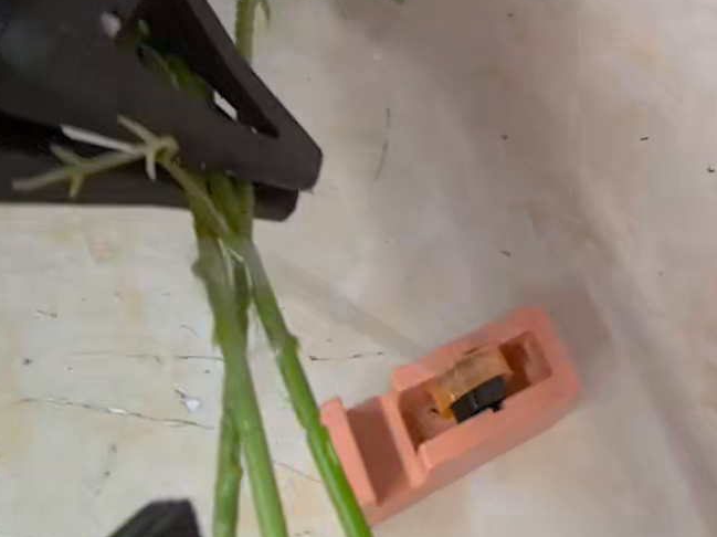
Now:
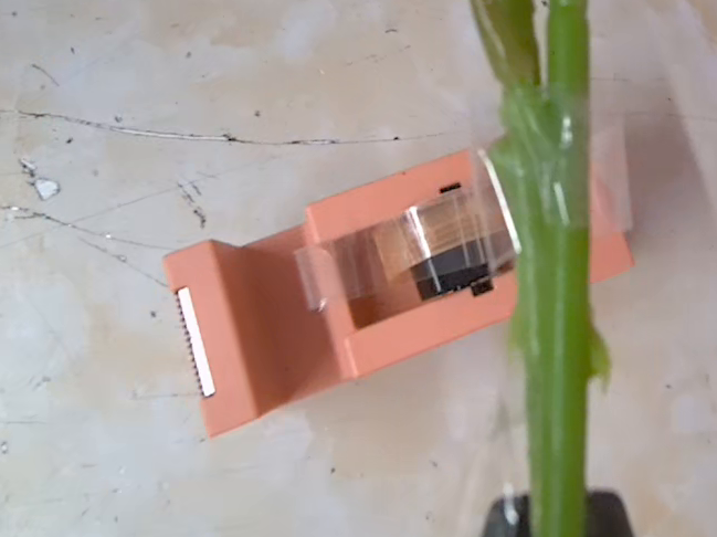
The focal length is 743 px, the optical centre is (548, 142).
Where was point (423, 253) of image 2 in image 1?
[461, 391]
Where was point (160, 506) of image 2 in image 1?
out of view
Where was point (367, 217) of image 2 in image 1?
[425, 374]
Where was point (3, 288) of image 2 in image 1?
[164, 475]
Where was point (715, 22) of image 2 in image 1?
[610, 254]
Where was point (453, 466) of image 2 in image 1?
out of view
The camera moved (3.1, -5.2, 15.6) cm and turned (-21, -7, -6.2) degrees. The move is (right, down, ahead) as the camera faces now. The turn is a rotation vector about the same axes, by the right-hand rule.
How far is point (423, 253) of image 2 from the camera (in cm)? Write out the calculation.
Same point in image 1: (461, 391)
Lens distortion: small, but non-square pixels can throw off triangulation
Depth by eye ~ 19.4 cm
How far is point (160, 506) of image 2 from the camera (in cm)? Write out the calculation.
Same point in image 1: out of view, so can't triangulate
Depth by eye ~ 22.7 cm
